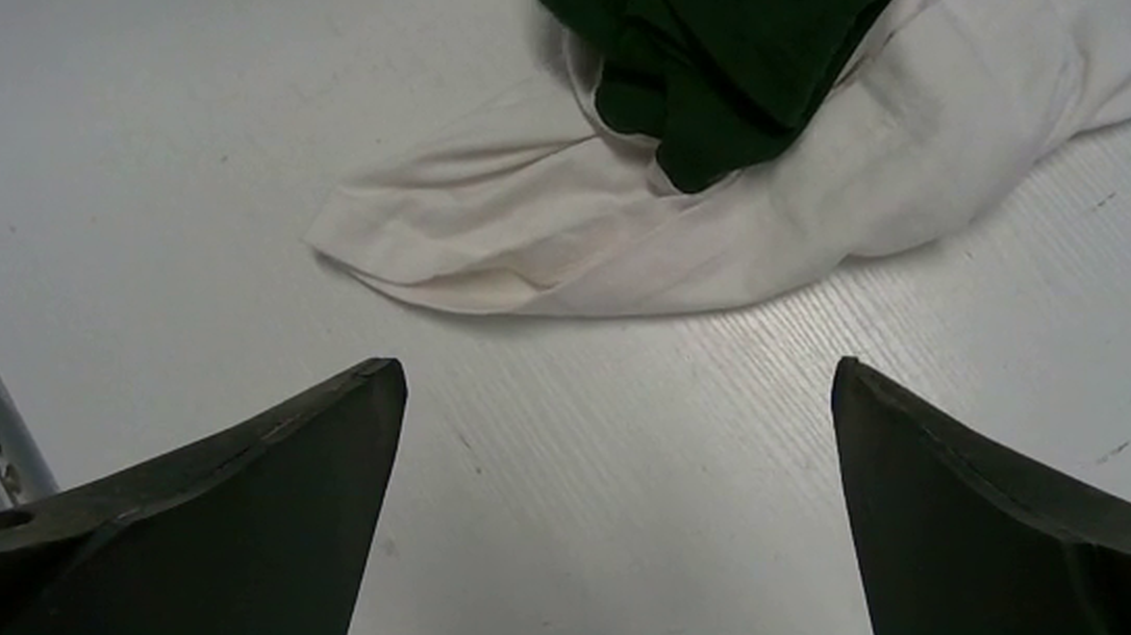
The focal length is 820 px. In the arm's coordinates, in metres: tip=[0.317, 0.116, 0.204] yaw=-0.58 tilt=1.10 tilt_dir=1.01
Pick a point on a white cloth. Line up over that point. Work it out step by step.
White cloth: at (517, 215)
Where the gripper would land: (655, 429)
Offset right in the image ≈ -0.059 m
Offset up in the image ≈ 0.089 m
Image right, in the arm's axes = (cos(yaw), sin(yaw)) = (cos(-0.58), sin(-0.58)) = (0.836, -0.548)
Image up, in the arm's axes = (-sin(yaw), cos(yaw)) = (0.548, 0.836)
Move = offset right × image right + offset up × image up = -0.059 × (0.836, -0.548) + 0.089 × (0.548, 0.836) = (-0.001, 0.107) m
Target = tip + move = (0.317, 0.116) + (-0.001, 0.107) = (0.316, 0.223) m
Distance to move = √((-0.001)² + 0.107²) = 0.107 m
Lined up already (within 0.02 m)? 0.107 ≥ 0.02, so no
